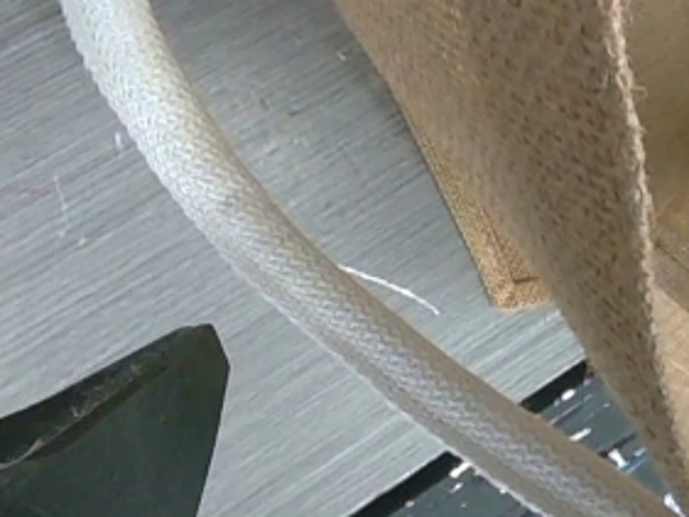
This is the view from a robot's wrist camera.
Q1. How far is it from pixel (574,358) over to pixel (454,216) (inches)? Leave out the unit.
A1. 3.9

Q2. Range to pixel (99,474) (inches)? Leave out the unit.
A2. 4.3

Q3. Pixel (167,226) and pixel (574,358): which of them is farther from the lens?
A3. pixel (574,358)

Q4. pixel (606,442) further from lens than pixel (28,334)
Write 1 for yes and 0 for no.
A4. 1

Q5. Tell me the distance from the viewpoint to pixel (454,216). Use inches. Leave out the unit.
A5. 14.4

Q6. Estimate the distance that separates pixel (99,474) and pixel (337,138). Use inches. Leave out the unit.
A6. 9.6

